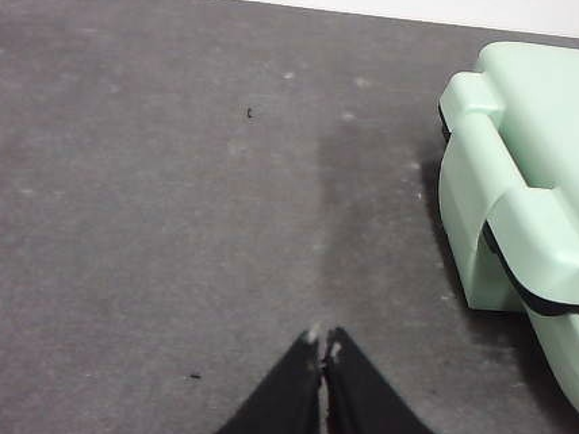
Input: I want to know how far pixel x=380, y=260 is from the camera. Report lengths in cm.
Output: 32.7
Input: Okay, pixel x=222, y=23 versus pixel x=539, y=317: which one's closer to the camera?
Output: pixel x=539, y=317
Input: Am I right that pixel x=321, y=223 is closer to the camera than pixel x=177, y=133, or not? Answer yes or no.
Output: Yes.
